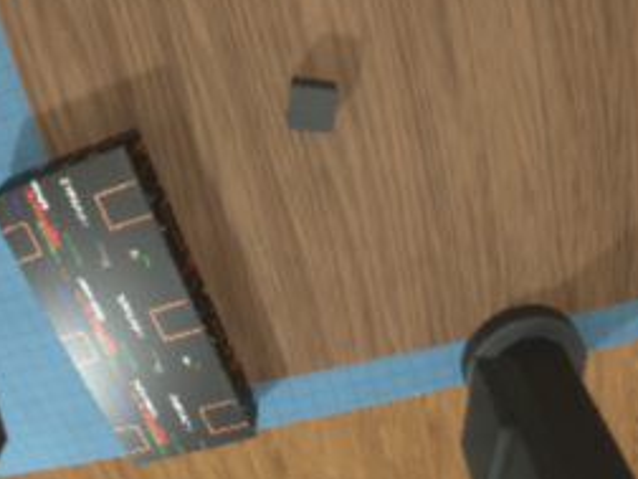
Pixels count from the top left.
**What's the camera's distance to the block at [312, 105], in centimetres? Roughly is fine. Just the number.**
37

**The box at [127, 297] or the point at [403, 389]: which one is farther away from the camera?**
point at [403, 389]

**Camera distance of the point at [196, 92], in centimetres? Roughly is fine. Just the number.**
39

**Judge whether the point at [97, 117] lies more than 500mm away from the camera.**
nope

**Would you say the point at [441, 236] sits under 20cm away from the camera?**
nope

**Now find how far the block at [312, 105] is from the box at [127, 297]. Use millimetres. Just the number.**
157

